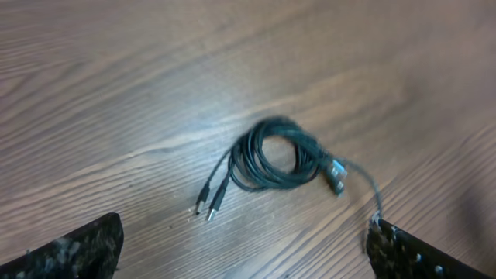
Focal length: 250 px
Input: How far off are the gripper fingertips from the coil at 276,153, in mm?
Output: 228
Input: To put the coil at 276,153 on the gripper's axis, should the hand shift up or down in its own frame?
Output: down
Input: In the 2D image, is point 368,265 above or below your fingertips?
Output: below
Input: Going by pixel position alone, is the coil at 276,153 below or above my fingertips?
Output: above
